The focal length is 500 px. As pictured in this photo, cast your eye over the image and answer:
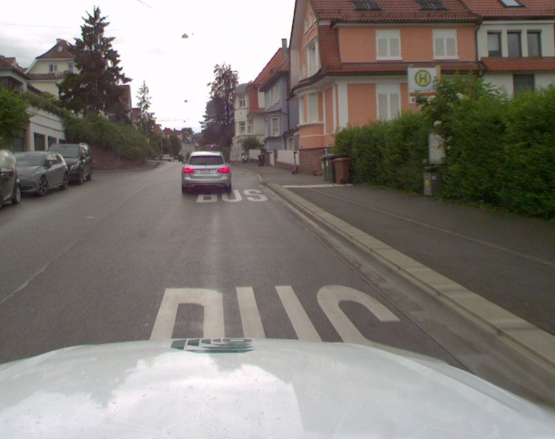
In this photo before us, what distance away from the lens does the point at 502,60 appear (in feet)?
96.2

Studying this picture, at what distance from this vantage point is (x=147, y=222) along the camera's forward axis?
10.4 meters

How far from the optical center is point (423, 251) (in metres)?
6.69

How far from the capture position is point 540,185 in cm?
941

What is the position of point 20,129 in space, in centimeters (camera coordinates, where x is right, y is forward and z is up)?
(-1363, 2418, 458)

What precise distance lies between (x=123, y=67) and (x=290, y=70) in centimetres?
1792

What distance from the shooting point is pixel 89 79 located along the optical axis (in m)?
41.9

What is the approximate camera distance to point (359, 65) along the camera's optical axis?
27925mm

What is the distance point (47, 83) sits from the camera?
5990cm

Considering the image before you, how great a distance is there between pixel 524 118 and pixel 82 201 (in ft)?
37.6

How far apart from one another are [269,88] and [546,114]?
1645 inches

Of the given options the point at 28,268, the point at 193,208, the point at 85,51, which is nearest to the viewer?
the point at 28,268

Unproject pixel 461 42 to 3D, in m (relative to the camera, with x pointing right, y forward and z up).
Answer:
(10.36, 29.19, 10.10)

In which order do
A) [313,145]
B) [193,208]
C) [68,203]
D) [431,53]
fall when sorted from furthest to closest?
[313,145]
[431,53]
[68,203]
[193,208]

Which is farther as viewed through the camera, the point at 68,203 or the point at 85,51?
the point at 85,51

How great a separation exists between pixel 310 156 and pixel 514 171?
17290 mm

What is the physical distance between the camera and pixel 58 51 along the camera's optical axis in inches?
2401

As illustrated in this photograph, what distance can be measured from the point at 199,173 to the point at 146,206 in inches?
135

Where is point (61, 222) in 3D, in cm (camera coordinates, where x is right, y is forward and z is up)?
(-468, 1021, -9)

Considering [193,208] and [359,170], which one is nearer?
[193,208]

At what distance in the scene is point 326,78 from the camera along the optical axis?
28.2 metres

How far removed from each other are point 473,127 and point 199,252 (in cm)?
669

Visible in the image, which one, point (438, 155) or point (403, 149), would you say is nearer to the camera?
point (438, 155)
